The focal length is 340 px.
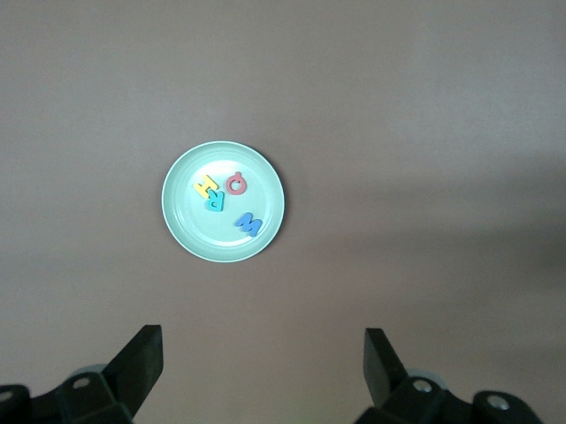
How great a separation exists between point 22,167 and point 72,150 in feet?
0.303

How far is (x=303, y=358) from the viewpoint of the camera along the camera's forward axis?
0.634 m

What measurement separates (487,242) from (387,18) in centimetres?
41.4

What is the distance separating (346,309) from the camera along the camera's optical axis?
61.9 centimetres

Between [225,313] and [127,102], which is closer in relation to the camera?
[127,102]

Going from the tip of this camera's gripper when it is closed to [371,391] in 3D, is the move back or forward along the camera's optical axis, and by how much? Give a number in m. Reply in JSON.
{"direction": "back", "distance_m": 0.028}

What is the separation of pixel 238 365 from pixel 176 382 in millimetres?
123

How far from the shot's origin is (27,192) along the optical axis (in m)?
0.580

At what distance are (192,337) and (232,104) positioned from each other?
0.420 meters

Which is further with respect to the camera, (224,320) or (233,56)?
(224,320)

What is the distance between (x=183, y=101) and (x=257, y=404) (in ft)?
1.857

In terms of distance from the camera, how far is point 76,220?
1.931 ft

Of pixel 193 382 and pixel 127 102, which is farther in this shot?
pixel 193 382

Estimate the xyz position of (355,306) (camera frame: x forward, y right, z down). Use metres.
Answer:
(0.618, 0.127, 0.163)

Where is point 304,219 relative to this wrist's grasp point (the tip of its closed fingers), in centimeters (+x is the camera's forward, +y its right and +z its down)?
(42.7, 4.3, -5.6)

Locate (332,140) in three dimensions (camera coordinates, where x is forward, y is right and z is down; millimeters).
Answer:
(571, 77, -126)

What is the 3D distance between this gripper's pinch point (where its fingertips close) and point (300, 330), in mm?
486

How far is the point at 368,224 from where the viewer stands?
59.4cm

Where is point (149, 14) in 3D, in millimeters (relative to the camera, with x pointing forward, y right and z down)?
(536, -216, -318)

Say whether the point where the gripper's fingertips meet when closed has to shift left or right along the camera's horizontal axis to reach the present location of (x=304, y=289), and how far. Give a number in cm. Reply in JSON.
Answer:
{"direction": "right", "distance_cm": 4.4}

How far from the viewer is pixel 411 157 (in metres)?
0.576

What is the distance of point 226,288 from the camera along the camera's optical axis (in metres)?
0.611

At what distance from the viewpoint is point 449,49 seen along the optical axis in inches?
21.61

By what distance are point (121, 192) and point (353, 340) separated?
1.601 feet

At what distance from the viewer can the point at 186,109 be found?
1.838 ft
